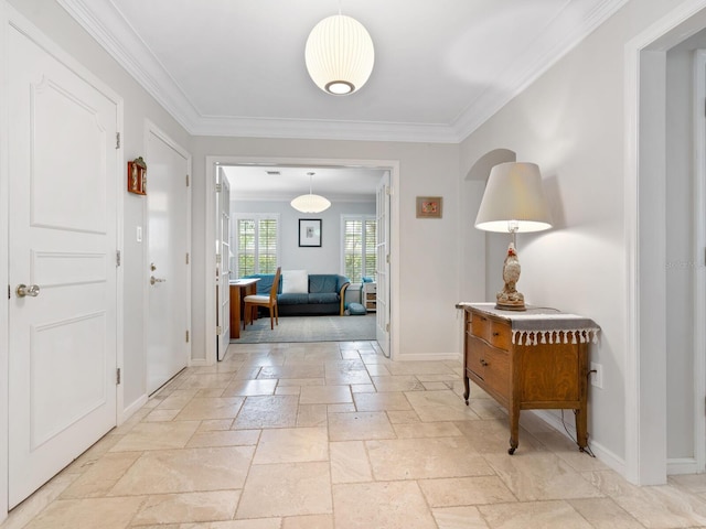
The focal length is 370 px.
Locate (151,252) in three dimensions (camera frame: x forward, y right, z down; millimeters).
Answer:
(2834, -1533, -88)

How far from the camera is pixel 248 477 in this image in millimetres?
1779

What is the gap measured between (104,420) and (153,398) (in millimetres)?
625

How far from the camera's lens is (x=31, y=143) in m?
1.63

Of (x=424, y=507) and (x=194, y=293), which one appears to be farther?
(x=194, y=293)

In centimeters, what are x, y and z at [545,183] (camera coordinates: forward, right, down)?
(244, 126, -53)

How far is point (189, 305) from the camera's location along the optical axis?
362cm

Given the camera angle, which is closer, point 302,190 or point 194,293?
point 194,293

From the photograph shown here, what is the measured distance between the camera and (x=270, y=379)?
3.27 metres

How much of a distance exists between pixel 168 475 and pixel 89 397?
0.68m

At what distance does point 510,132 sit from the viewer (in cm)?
293

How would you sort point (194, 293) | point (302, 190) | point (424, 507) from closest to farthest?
point (424, 507)
point (194, 293)
point (302, 190)

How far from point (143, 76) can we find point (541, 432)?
357 cm

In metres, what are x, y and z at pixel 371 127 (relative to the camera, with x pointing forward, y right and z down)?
(3.80, 0.19, -1.40)

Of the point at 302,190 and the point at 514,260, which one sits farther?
the point at 302,190

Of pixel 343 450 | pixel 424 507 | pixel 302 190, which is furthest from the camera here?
pixel 302 190

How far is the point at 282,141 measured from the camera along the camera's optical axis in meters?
3.80

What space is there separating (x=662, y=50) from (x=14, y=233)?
9.70ft

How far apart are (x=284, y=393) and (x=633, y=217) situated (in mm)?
2519

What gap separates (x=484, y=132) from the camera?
3.36m

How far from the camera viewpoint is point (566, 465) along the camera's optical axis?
6.24 feet

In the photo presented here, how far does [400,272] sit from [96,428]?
2.81 m

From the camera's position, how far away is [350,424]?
236 cm
